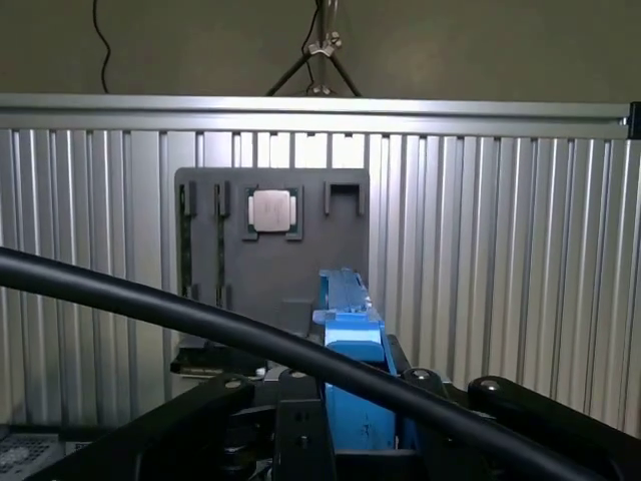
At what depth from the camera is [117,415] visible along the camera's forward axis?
0.444 m

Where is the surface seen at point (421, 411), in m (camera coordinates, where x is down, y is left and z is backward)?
(0.034, -0.021, -0.081)

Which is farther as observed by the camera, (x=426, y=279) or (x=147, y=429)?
(x=426, y=279)

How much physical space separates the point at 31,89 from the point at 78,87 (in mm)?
155

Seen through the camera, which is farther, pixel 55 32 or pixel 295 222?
pixel 55 32

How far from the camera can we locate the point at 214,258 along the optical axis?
1.391ft

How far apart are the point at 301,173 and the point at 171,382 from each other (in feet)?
0.901

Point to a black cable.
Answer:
(151, 295)

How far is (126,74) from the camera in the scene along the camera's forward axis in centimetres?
123.8

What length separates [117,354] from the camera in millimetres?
438

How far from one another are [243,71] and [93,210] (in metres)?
0.962

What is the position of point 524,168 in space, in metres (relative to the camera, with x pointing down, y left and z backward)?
(-0.083, -0.222, -0.426)

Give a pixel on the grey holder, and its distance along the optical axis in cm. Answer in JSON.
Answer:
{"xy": [271, 252], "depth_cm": 42.4}

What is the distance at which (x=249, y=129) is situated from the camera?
42.1 centimetres

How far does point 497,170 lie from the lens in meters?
0.429

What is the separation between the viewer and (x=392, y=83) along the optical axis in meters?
1.260

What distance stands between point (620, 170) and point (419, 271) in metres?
0.247

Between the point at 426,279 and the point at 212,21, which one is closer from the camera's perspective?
the point at 426,279

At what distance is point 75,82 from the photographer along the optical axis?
124.0 centimetres
